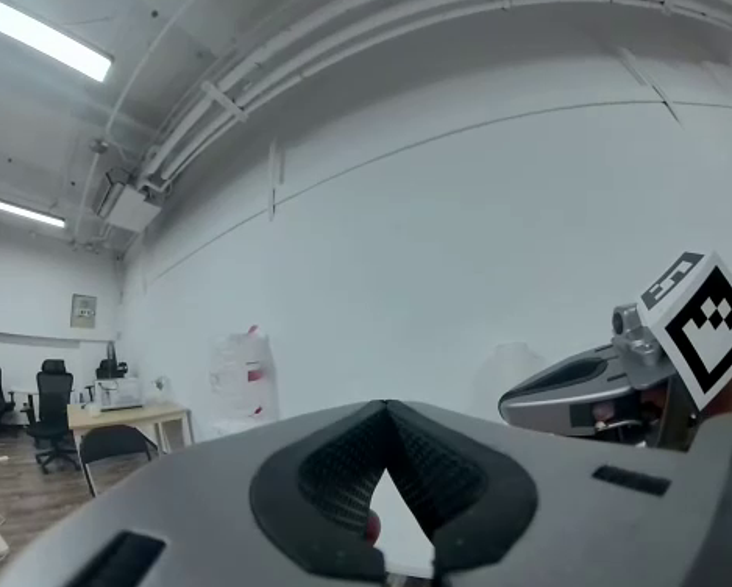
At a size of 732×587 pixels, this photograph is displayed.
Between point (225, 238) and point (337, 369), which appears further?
point (225, 238)

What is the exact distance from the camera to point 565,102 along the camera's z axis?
2.395ft

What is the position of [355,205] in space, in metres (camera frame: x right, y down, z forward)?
(-0.061, -0.464, 1.191)

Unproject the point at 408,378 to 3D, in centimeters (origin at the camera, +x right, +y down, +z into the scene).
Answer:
(17.6, 36.4, 96.1)

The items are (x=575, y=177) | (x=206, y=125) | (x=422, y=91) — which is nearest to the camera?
(x=575, y=177)

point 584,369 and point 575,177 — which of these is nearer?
point 584,369

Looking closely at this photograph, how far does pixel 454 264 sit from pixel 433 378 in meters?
0.48

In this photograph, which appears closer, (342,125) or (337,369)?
(337,369)

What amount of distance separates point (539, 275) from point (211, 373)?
1649mm

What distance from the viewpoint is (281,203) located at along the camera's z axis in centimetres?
145.4

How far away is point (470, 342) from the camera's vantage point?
0.87 meters

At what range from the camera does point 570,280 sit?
714 mm

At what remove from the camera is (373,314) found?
1.07 meters

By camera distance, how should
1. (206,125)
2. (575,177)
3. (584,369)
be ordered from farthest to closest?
1. (206,125)
2. (575,177)
3. (584,369)

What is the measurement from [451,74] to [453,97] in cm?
23.1

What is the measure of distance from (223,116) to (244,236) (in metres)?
0.86

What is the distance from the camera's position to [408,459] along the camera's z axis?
7.9 centimetres

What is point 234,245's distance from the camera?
1636 mm

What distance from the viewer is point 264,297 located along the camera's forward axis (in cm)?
141.3

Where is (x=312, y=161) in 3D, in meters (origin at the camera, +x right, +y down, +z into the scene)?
(-0.350, -0.844, 1.380)

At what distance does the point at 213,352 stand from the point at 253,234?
0.82 m

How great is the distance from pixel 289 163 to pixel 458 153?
1.13m

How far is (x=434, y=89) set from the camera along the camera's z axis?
106.5cm
